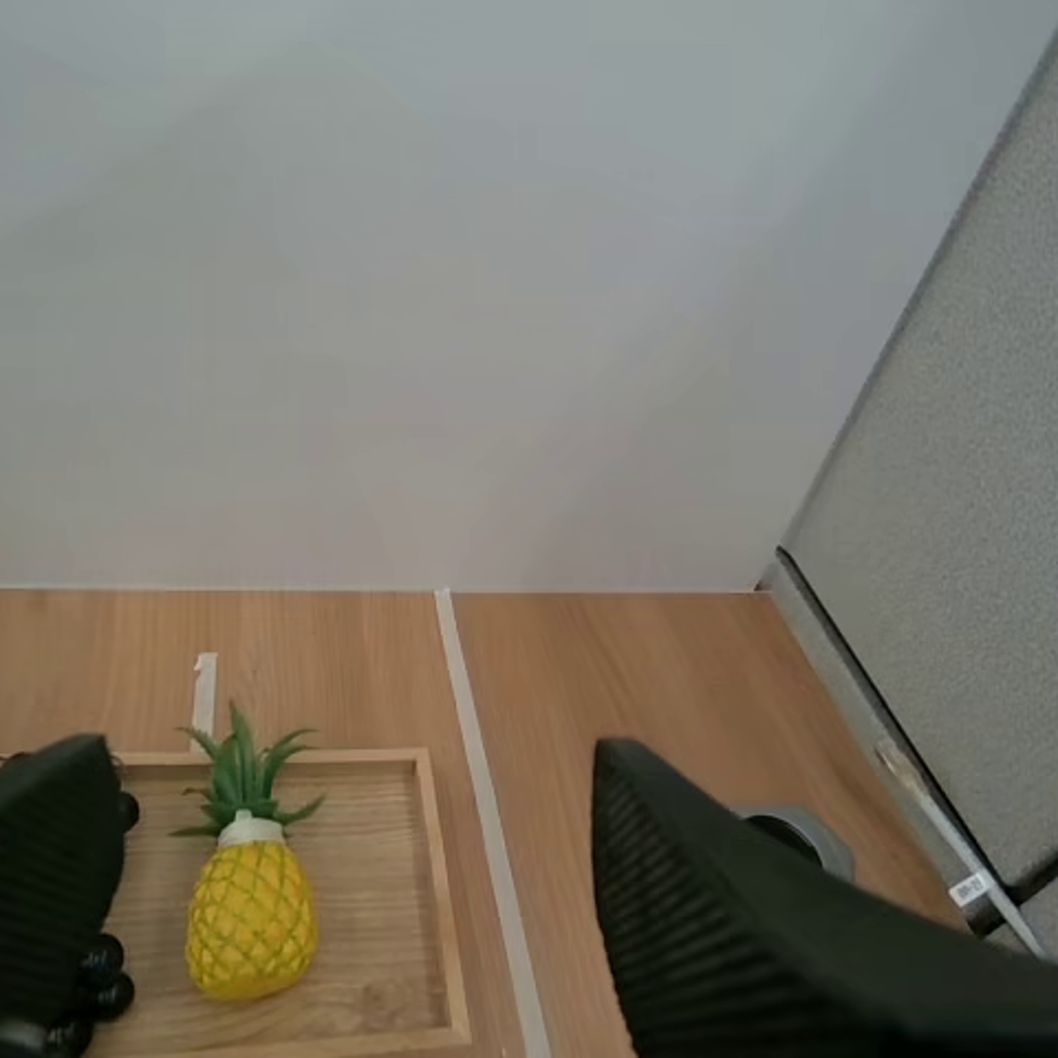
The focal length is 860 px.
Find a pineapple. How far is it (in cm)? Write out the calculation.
Pixel: (254, 931)
Endpoints: (241, 1000), (253, 742)
Size in the image = √((253 − 241)² + (1000 − 742)²) = 258 px
Actual size ≈ 11.6 cm
Depth = focal length × actual size ÷ size in the image = 860 × 11.6 ÷ 258 = 38.7 cm
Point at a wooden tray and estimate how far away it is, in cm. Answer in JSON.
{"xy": [382, 990], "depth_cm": 40.6}
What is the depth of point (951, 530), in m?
0.507
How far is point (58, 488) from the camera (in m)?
0.521
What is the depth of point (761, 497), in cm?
62.2
